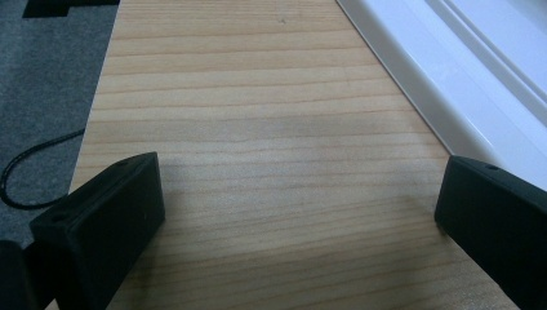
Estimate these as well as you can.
[request] If you measured from the camera, would pixel (515, 16) or pixel (462, 199) be closer?
[reply] Pixel (462, 199)
[request] Which one is less deep in the scene, pixel (346, 80) or pixel (263, 275)?
[reply] Pixel (263, 275)
[request] Which lies at a shorter distance from the camera: pixel (99, 80) or pixel (498, 230)?
[reply] Pixel (498, 230)
[request] Could you estimate how far pixel (412, 173) is from the camera?
[reply] 10.3 centimeters
[request] Distance between pixel (99, 80) and pixel (515, 16) please
[reply] 19.7 centimeters
